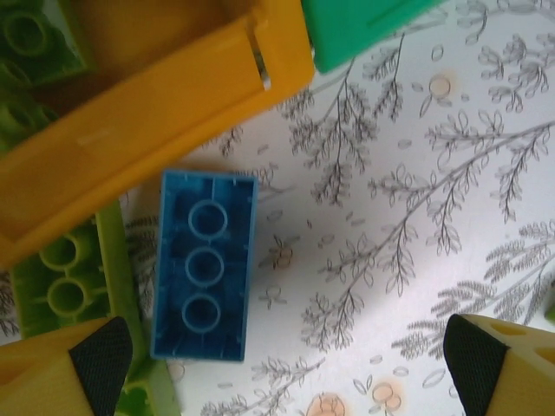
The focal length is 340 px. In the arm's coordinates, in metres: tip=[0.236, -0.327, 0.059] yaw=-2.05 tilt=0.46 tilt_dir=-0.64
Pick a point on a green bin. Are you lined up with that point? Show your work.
Green bin: pixel (364, 22)
Going straight down, the gripper lands at: (277, 292)
Error right in the image ≈ 0.026 m
Error up in the image ≈ 0.090 m
Image right, in the arm's axes = (cos(yaw), sin(yaw)) = (cos(-2.05), sin(-2.05)) = (-0.461, -0.887)
Image up, in the arm's axes = (-sin(yaw), cos(yaw)) = (0.887, -0.461)
Move = error right × image right + error up × image up = 0.026 × (-0.461, -0.887) + 0.090 × (0.887, -0.461) = (0.068, -0.065) m
Target = tip + move = (0.236, -0.327) + (0.068, -0.065) = (0.304, -0.392) m
Length of the move = √(0.068² + (-0.065)²) = 0.094 m
Lined up (within 0.02 m)? 0.094 ≥ 0.02, so no
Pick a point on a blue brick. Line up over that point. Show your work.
Blue brick: pixel (205, 263)
Going straight down, the gripper lands at: (277, 292)
Error right in the image ≈ -0.026 m
Error up in the image ≈ 0.015 m
Image right, in the arm's axes = (cos(yaw), sin(yaw)) = (cos(-2.05), sin(-2.05)) = (-0.461, -0.887)
Image up, in the arm's axes = (-sin(yaw), cos(yaw)) = (0.887, -0.461)
Move = error right × image right + error up × image up = -0.026 × (-0.461, -0.887) + 0.015 × (0.887, -0.461) = (0.025, 0.016) m
Target = tip + move = (0.236, -0.327) + (0.025, 0.016) = (0.261, -0.311) m
Length of the move = √(0.025² + 0.016²) = 0.030 m
Lined up to begin with (within 0.02 m)? 0.030 ≥ 0.02, so no
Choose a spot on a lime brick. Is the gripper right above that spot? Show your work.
Lime brick: pixel (60, 291)
Going straight down, the gripper lands at: (277, 292)
Error right in the image ≈ -0.076 m
Error up in the image ≈ 0.007 m
Image right, in the arm's axes = (cos(yaw), sin(yaw)) = (cos(-2.05), sin(-2.05)) = (-0.461, -0.887)
Image up, in the arm's axes = (-sin(yaw), cos(yaw)) = (0.887, -0.461)
Move = error right × image right + error up × image up = -0.076 × (-0.461, -0.887) + 0.007 × (0.887, -0.461) = (0.041, 0.064) m
Target = tip + move = (0.236, -0.327) + (0.041, 0.064) = (0.277, -0.263) m
Length of the move = √(0.041² + 0.064²) = 0.076 m
Lined up (within 0.02 m)? 0.076 ≥ 0.02, so no
